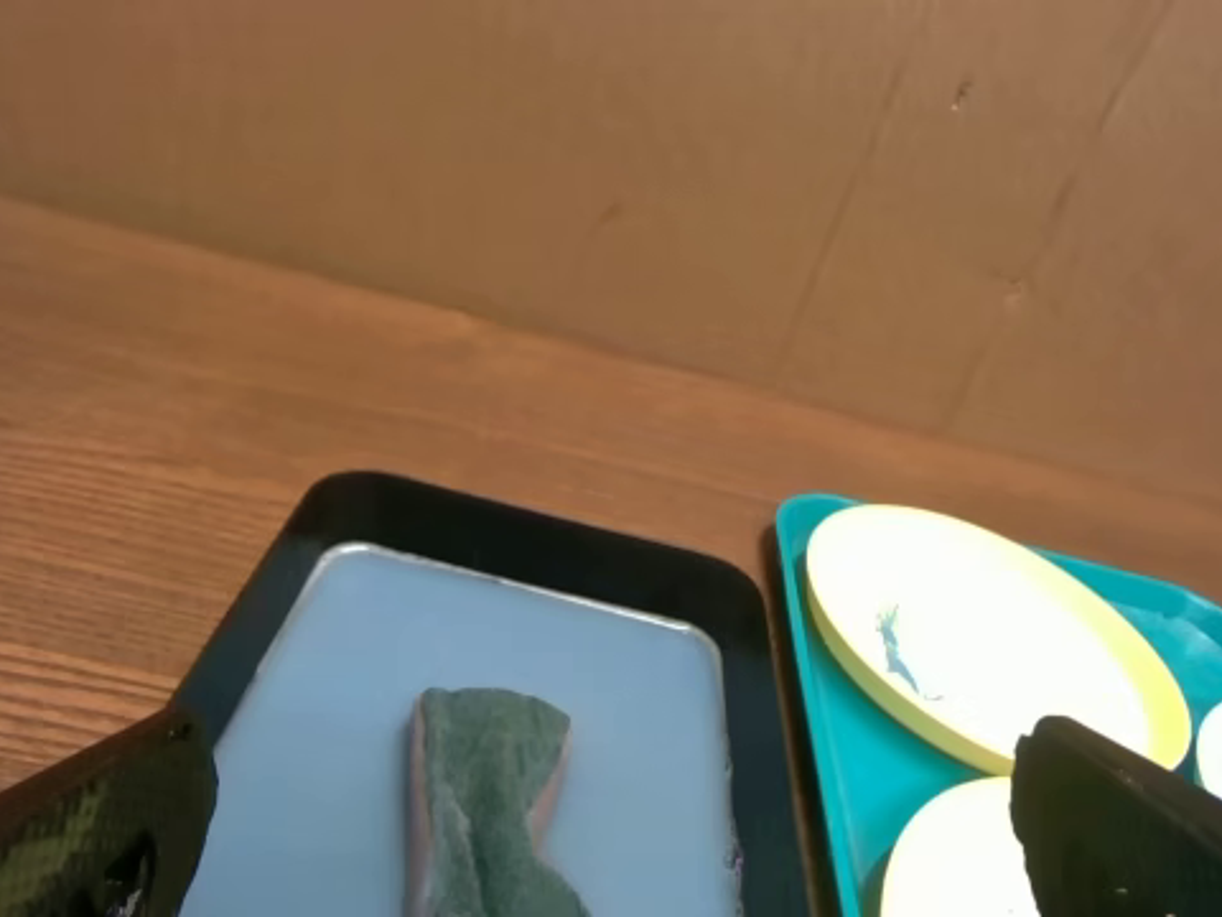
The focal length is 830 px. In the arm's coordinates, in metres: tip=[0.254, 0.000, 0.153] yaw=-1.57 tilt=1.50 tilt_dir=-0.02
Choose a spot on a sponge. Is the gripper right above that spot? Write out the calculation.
Sponge: pixel (487, 729)
Going straight down, the gripper lands: below the image
Offset right in the image ~ -0.003 m
Offset up in the image ~ 0.117 m
Image right, in the arm's axes = (cos(yaw), sin(yaw)) = (cos(-1.57), sin(-1.57)) = (0.001, -1.000)
Image up, in the arm's axes = (-sin(yaw), cos(yaw)) = (1.000, 0.001)
Move = offset right * image right + offset up * image up = -0.003 * (0.001, -1.000) + 0.117 * (1.000, 0.001) = (0.117, 0.003) m
Target = tip + move = (0.254, 0.000) + (0.117, 0.003) = (0.371, 0.003) m
Length of the move = sqrt(0.117**2 + 0.003**2) = 0.117 m
Lined up (within 0.02 m)? 0.117 >= 0.02, so no
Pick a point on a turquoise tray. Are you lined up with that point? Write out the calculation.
Turquoise tray: pixel (882, 773)
Going straight down, the gripper lands: below the image
Offset right in the image ~ 0.155 m
Offset up in the image ~ 0.154 m
Image right, in the arm's axes = (cos(yaw), sin(yaw)) = (cos(-1.57), sin(-1.57)) = (0.001, -1.000)
Image up, in the arm's axes = (-sin(yaw), cos(yaw)) = (1.000, 0.001)
Move = offset right * image right + offset up * image up = 0.155 * (0.001, -1.000) + 0.154 * (1.000, 0.001) = (0.154, -0.155) m
Target = tip + move = (0.254, 0.000) + (0.154, -0.155) = (0.408, -0.155) m
Length of the move = sqrt(0.154**2 + (-0.155)**2) = 0.218 m
Lined up (within 0.02 m)? 0.218 >= 0.02, so no
